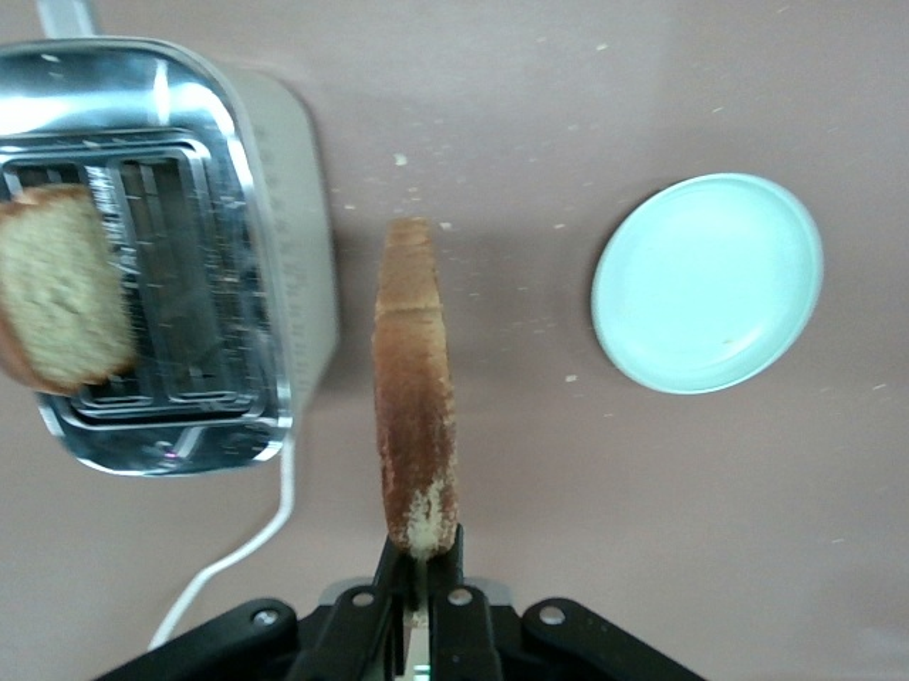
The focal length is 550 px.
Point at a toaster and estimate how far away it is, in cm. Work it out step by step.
Location: (193, 155)
Edges: (143, 39), (197, 472)
Apparent size = sqrt((197 - 143)**2 + (472 - 39)**2) = 436 px
Actual size ~ 24.2 cm
Depth = focal length * actual size / apparent size = 550 * 24.2 / 436 = 30.5 cm
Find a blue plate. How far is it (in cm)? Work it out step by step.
Location: (708, 277)
Edges: (598, 338), (815, 229)
Apparent size = sqrt((815 - 598)**2 + (338 - 229)**2) = 243 px
Actual size ~ 20.5 cm
Depth = focal length * actual size / apparent size = 550 * 20.5 / 243 = 46.4 cm
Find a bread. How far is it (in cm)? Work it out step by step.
Location: (64, 319)
Edges: (67, 185), (67, 393)
Apparent size = 393 - 185 = 208 px
Actual size ~ 11.1 cm
Depth = focal length * actual size / apparent size = 550 * 11.1 / 208 = 29.4 cm
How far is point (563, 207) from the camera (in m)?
0.47
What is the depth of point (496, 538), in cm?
60.2
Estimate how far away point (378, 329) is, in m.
0.12
